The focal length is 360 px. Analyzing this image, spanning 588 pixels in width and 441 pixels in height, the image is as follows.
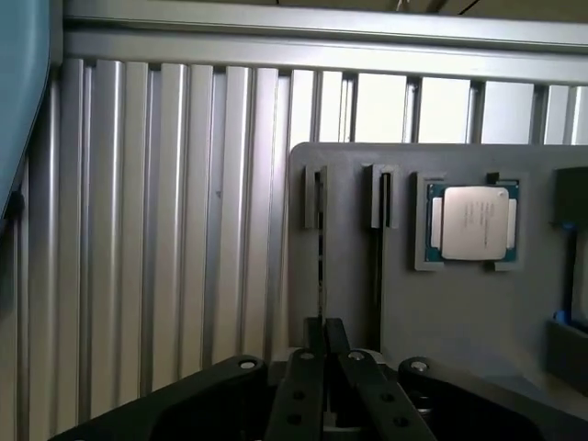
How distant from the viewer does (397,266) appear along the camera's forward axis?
21.8cm

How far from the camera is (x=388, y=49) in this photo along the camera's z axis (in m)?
0.223

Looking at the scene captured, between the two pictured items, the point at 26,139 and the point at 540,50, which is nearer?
the point at 26,139

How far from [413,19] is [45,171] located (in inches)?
9.71

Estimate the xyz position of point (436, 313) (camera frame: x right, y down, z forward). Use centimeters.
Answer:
(8.7, 5.4, 21.9)

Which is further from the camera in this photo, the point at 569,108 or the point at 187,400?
the point at 569,108

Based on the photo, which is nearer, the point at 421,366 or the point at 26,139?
the point at 421,366

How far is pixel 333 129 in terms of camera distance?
223 mm

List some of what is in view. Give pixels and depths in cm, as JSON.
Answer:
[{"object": "ram", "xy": [322, 275], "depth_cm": 21.8}, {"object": "processor chip", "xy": [471, 222], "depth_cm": 20.3}, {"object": "small slotted block", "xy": [315, 197], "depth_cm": 20.5}, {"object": "grey holder plate", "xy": [349, 294], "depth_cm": 21.9}]

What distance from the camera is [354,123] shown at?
0.224m

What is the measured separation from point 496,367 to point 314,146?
176mm

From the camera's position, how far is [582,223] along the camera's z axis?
196 millimetres

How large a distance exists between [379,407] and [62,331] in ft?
0.736

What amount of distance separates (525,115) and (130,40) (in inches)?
9.82

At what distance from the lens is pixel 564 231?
0.710 ft

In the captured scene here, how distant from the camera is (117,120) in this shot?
22.3 cm

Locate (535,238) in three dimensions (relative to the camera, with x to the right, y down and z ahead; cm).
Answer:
(14.7, 0.8, 21.7)

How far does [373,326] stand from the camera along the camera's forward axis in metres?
0.219
